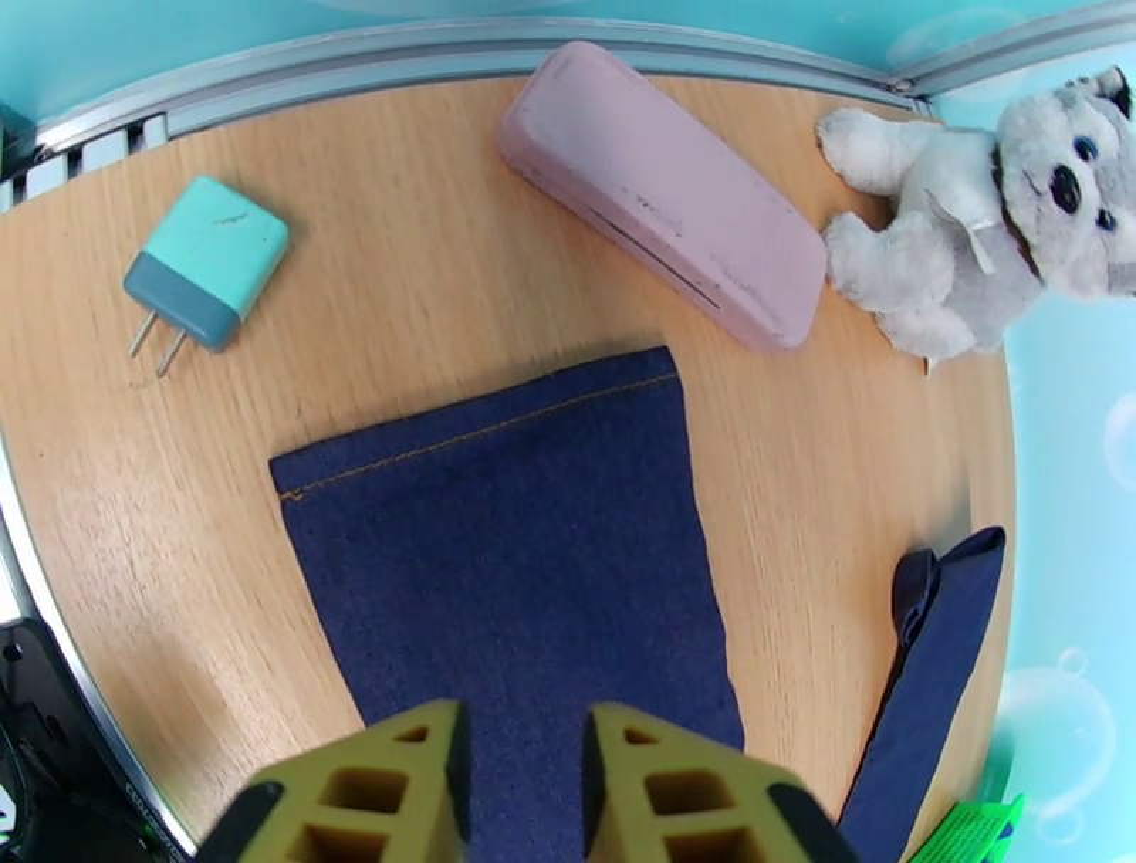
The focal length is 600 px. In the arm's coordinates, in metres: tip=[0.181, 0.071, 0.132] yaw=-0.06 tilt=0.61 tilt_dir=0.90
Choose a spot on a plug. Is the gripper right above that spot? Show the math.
Plug: at (210, 278)
Spot straight below the gripper: (409, 576)
Gap right in the image ≈ -0.069 m
Gap up in the image ≈ 0.096 m
Image right, in the arm's axes = (cos(yaw), sin(yaw)) = (cos(-0.06), sin(-0.06)) = (0.998, -0.060)
Image up, in the arm's axes = (-sin(yaw), cos(yaw)) = (0.060, 0.998)
Move = gap right × image right + gap up × image up = -0.069 × (0.998, -0.060) + 0.096 × (0.060, 0.998) = (-0.063, 0.100) m
Goal = tip + move = (0.181, 0.071) + (-0.063, 0.100) = (0.118, 0.171) m
Length of the move = √((-0.063)² + 0.100²) = 0.118 m
Lined up (within 0.02 m)? 0.118 ≥ 0.02, so no
